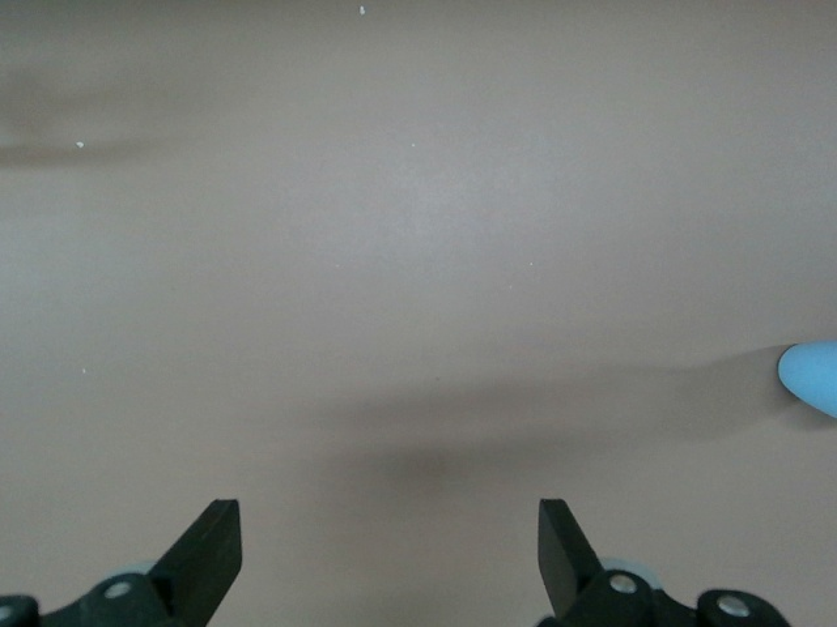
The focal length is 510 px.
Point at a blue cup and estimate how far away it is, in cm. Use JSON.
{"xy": [811, 378], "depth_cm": 46.5}
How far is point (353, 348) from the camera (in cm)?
54.3
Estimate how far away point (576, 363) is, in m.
0.53
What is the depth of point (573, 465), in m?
0.54
